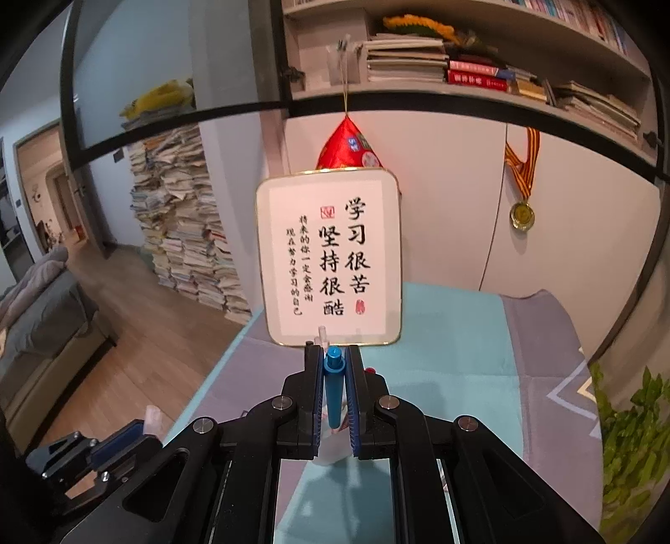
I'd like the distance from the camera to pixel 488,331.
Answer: The depth is 34.5 cm.
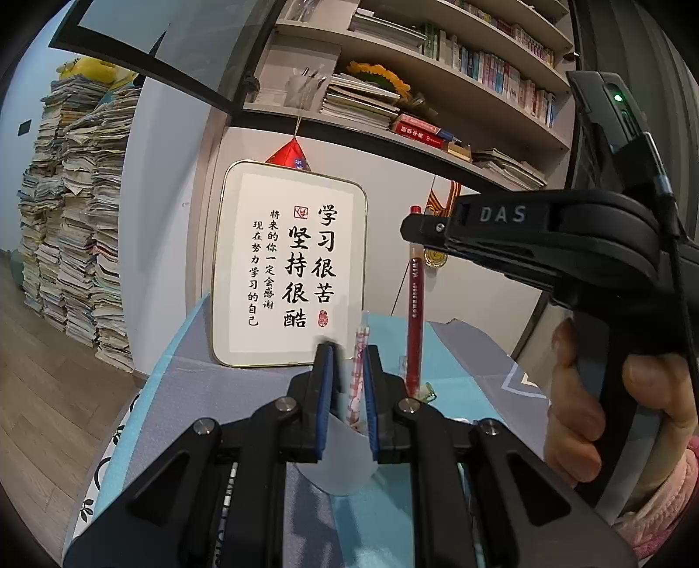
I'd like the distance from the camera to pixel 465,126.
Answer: The depth is 77.2 cm.
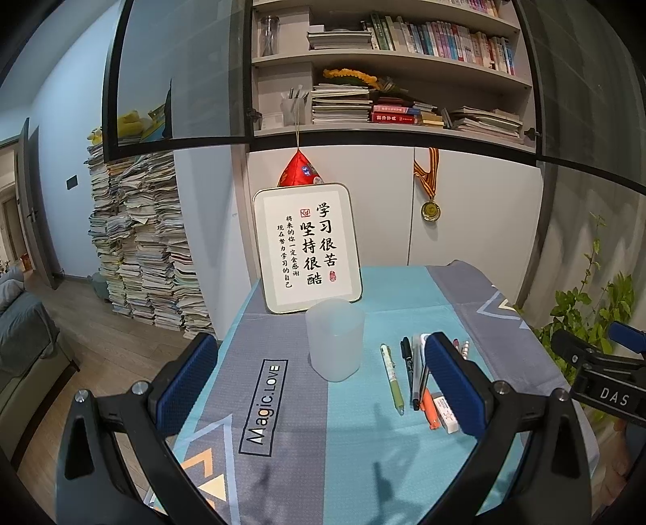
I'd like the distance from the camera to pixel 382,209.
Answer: The depth is 73.2 cm.
